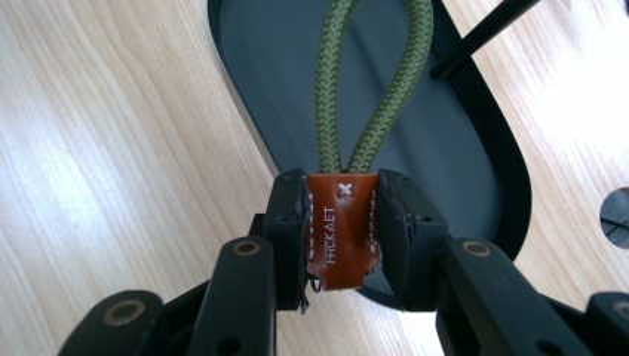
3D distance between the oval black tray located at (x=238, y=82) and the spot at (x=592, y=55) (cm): 28.0
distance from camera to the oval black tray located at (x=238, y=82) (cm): 24.1
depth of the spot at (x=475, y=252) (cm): 6.8
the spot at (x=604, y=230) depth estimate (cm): 24.9
